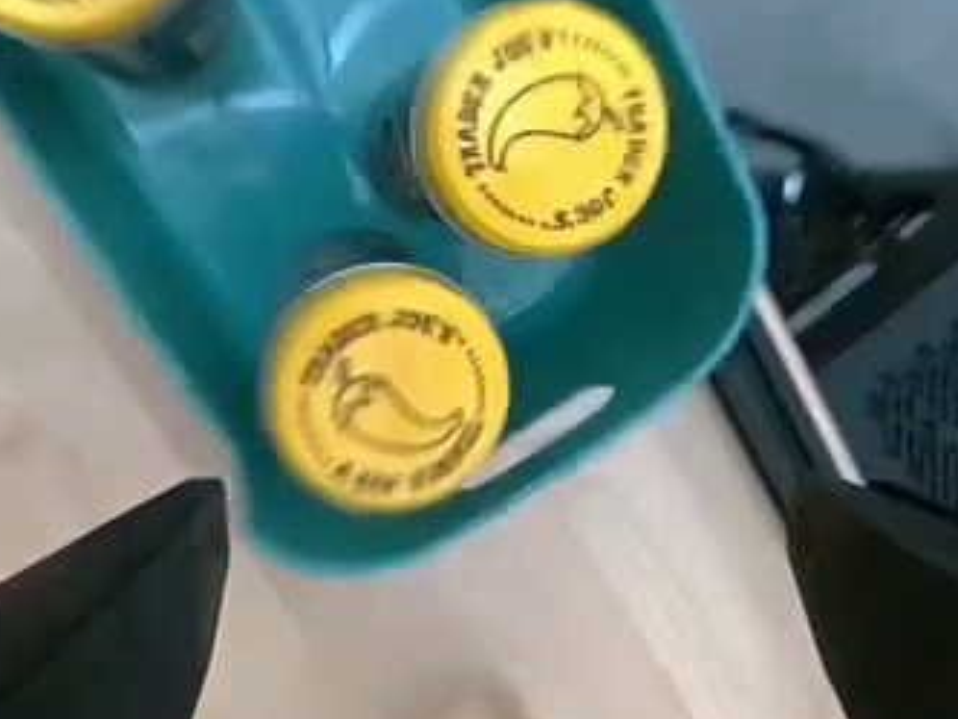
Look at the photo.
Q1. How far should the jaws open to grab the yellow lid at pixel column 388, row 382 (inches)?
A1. about 1.9 in

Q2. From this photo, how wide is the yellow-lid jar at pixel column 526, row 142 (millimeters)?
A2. about 49 mm

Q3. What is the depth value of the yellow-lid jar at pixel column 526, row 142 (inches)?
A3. about 6.9 in

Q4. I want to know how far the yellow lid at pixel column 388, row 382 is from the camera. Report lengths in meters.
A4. about 0.181 m

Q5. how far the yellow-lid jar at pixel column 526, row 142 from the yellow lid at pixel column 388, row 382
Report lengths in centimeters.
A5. about 5.2 cm

